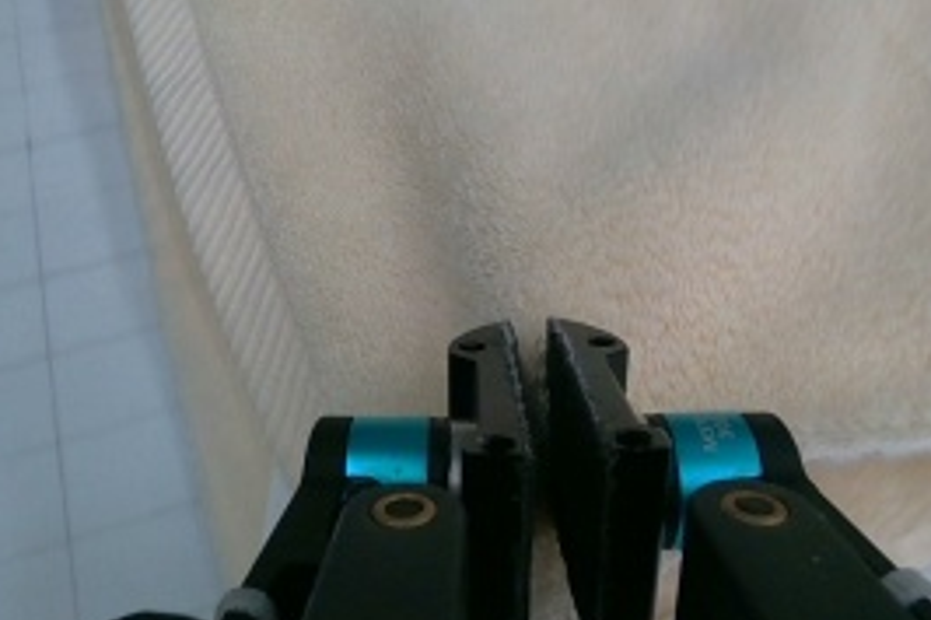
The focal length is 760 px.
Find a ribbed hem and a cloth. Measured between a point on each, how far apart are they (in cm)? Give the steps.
Ribbed hem: at (218, 225), depth ≈ 16.1 cm
Cloth: at (799, 152), depth ≈ 17.1 cm
Offset across the image ≈ 12.9 cm
Depth offset = 17.1 − 16.1 = 1.0 cm
Total distance = √(offset across the image² + depth offset²) = √(12.9² + 1.0²) = 12.9 cm
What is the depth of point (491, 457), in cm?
7.9
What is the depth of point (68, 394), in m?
0.146
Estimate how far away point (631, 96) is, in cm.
17.5
